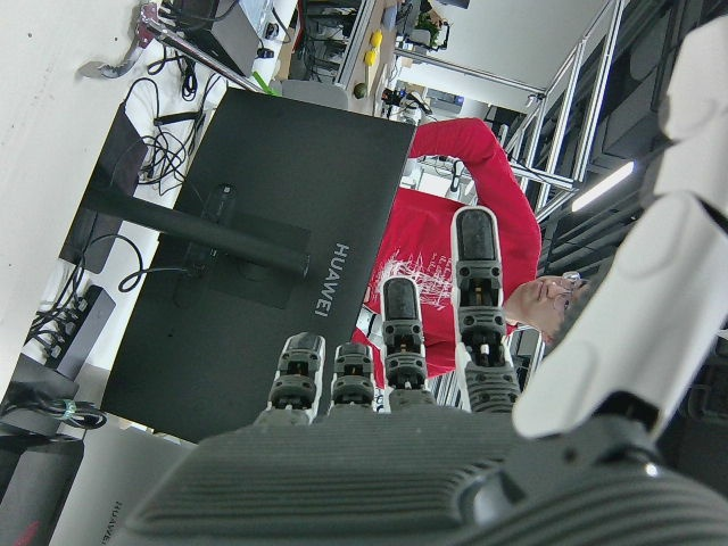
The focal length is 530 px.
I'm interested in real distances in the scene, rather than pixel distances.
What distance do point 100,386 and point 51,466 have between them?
14.9cm

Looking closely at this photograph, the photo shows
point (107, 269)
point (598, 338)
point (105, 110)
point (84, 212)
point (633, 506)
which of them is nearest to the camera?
point (633, 506)

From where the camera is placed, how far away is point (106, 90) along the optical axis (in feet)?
1.941

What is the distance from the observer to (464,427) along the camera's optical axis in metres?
0.105

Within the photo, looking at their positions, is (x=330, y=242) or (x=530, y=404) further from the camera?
(x=330, y=242)

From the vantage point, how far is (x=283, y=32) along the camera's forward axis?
131.0 centimetres

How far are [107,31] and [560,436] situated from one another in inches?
25.16

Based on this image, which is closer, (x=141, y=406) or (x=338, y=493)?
(x=338, y=493)

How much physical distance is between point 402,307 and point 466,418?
145 millimetres

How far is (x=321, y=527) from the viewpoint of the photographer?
0.280ft

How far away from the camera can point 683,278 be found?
89 mm

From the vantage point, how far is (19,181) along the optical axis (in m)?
0.502

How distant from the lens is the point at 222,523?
0.085 metres

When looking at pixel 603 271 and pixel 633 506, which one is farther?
pixel 603 271

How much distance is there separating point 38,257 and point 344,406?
490 millimetres

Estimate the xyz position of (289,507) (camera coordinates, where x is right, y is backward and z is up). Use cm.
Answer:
(-1.3, -8.7, -3.8)

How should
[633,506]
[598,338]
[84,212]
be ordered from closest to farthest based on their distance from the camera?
[633,506]
[598,338]
[84,212]

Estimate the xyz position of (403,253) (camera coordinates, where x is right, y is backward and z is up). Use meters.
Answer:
(0.101, -1.414, 0.064)

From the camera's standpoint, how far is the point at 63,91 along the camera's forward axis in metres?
0.526

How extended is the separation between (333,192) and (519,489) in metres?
0.717

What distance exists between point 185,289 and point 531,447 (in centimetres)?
72.8

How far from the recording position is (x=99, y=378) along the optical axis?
87.8 cm

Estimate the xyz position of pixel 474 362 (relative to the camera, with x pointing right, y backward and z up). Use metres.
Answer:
(0.041, -0.197, -0.032)
